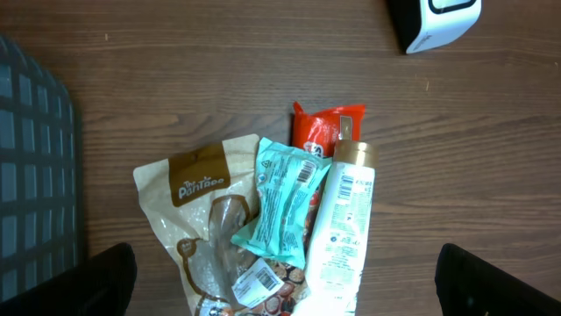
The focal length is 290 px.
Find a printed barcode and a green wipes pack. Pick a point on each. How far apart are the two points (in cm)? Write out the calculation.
Printed barcode: at (308, 168), depth ≈ 31.5 cm
Green wipes pack: at (291, 171), depth ≈ 31.2 cm
Difference in the image plane ≈ 2.0 cm
Depth difference = 31.5 − 31.2 = 0.3 cm
Distance = √(difference in the image plane² + depth difference²) = √(2.0² + 0.3²) = 2.0 cm
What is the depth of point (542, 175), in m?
0.427
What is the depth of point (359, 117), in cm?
35.8
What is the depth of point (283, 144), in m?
0.369
